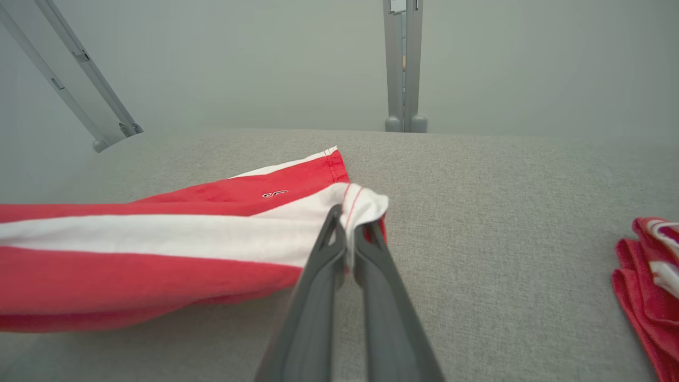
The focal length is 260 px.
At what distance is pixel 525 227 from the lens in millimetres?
224

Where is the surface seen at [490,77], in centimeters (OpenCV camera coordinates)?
(32.4, -24.1, 55.7)

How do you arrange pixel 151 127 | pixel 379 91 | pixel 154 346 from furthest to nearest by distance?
1. pixel 151 127
2. pixel 379 91
3. pixel 154 346

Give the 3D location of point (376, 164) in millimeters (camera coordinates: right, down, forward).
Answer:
(46, -31, 323)

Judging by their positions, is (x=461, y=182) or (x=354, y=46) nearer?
(x=461, y=182)

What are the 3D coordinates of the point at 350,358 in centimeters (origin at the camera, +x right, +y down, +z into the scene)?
(0.7, 11.2, 17.1)

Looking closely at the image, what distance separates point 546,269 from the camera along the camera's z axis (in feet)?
0.64

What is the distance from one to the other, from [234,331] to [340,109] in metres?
0.62

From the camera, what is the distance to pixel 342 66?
0.64 m

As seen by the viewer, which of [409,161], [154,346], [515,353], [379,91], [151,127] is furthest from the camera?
[151,127]

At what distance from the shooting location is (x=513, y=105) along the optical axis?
1.897 ft

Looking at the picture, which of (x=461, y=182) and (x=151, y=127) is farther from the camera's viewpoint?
(x=151, y=127)

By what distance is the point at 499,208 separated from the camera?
0.801 ft

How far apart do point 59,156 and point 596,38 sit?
4.668 feet

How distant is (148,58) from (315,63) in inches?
21.66

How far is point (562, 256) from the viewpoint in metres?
0.20

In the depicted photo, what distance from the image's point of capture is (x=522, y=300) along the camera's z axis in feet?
0.59

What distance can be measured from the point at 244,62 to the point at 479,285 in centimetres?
74.9

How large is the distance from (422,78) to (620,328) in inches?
22.27

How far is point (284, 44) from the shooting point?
0.64 meters

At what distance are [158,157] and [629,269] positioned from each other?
1.897ft

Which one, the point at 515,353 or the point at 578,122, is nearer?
the point at 515,353

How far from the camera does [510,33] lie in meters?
0.49
